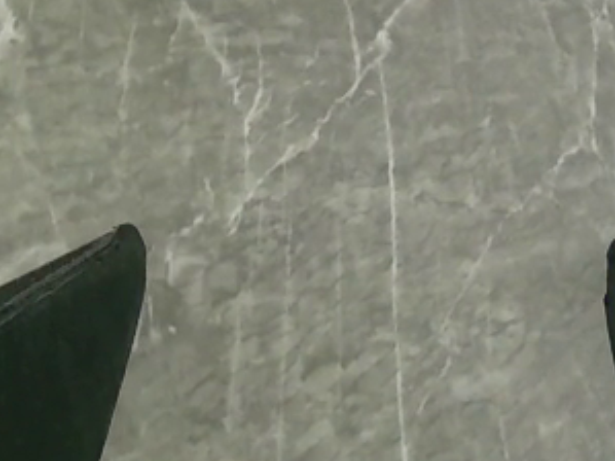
Query: What is the depth value of the surface at column 173, row 326 (centimeters)? Digits only.
Result: 43.9
Query: What's farther from the viewpoint: the surface at column 498, row 361 or the surface at column 529, row 81?
Result: surface at column 529, row 81
Query: Can you tell if the surface at column 23, row 389 is closer to the camera than the surface at column 395, row 9? (Y/N)
Result: Y
Query: Estimate the true distance between the surface at column 101, row 328 and the surface at column 498, row 361. Give it in centimeters. Digits only.
Result: 43.1
Query: Checking: how far is the surface at column 101, row 328 from my camera right now (centimeters)? Digits only.
Result: 13.6
